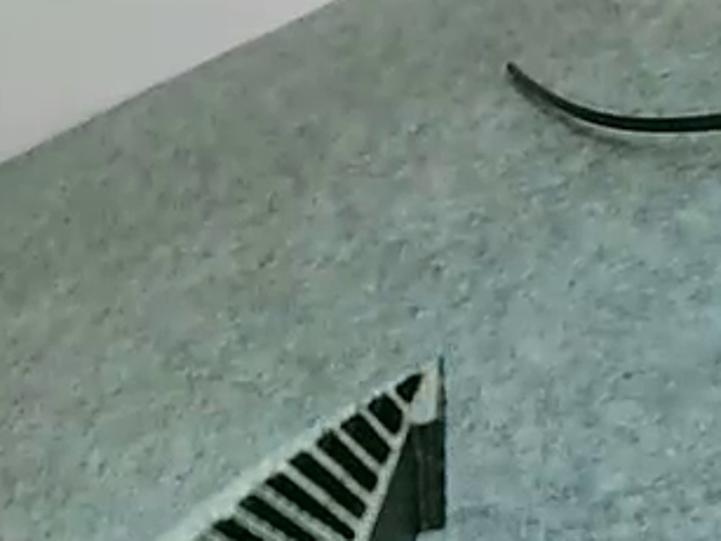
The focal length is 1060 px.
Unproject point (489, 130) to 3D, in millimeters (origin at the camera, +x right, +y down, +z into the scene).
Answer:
(42, -46, 345)

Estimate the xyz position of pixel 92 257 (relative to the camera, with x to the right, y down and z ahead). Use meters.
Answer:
(-0.102, -0.005, 0.426)

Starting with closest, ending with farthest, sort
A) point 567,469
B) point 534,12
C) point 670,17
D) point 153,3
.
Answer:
point 567,469
point 670,17
point 534,12
point 153,3

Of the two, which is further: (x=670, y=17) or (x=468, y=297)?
(x=670, y=17)

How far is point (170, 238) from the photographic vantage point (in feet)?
1.331

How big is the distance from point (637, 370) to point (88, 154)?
30.8cm

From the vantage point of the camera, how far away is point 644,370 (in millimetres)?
252

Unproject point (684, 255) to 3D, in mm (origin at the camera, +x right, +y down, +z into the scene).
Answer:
(84, -4, 268)

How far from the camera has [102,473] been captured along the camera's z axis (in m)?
0.337

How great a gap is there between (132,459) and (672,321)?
170 millimetres

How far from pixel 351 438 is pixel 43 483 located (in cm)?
26.0

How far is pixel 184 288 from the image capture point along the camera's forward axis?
37.9cm

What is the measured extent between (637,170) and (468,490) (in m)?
0.105

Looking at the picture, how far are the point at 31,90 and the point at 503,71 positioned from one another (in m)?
0.246

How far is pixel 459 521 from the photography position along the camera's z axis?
0.833 ft

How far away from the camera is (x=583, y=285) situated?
0.917 ft

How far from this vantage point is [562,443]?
0.251m

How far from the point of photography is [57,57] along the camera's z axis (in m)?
0.495

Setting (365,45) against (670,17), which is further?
(365,45)

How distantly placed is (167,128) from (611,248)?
0.242m

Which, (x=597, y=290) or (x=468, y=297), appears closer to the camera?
(x=597, y=290)

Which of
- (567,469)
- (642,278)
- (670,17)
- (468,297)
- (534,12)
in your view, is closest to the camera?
(567,469)

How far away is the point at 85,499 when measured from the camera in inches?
13.12
